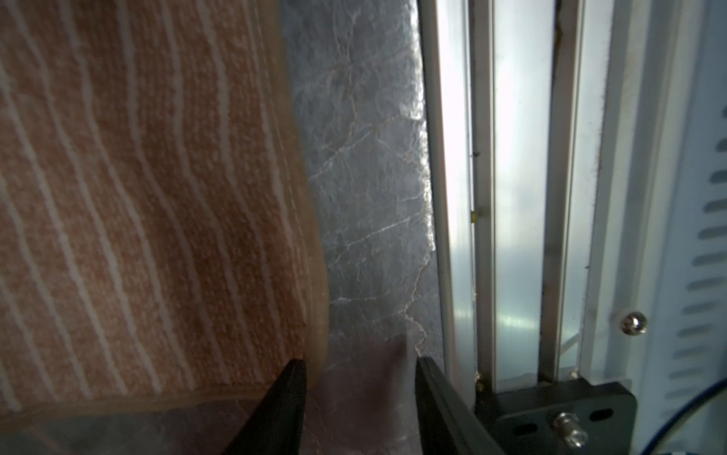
5 inches: is the cloth at (137, 198) farther than that from the camera? (Y/N) -> N
What depth would a depth sensor at the camera report for the surface at (572, 283)? -> 4.1 inches
the depth at the surface at (67, 67)? -> 3.0 inches
camera to the surface at (537, 107) distance pls -> 3.4 inches
In this picture, how far from the camera is the surface at (519, 306)? -> 4.2 inches
